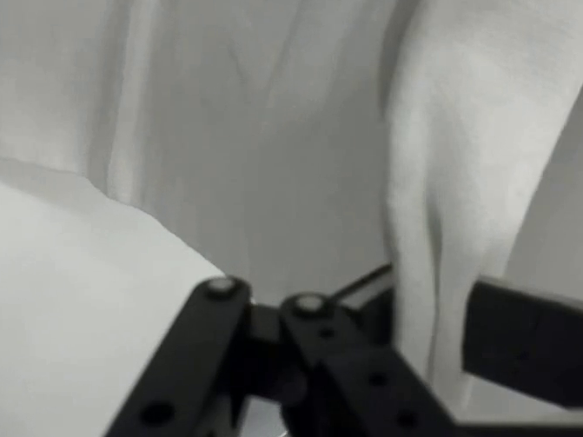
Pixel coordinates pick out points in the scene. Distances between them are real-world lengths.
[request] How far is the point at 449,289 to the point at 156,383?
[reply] I get 2.8 inches.
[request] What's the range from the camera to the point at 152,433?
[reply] It's roughly 3.6 inches from the lens.
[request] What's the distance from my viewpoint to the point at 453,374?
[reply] About 5.8 inches from the camera.
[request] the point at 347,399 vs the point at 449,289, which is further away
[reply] The point at 449,289 is deeper.
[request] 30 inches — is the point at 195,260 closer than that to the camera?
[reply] Yes.
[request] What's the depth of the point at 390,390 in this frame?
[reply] Estimated at 3.6 inches.
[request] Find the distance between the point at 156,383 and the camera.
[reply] Maybe 4.0 inches.
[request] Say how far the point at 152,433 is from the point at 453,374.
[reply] ~3.1 inches
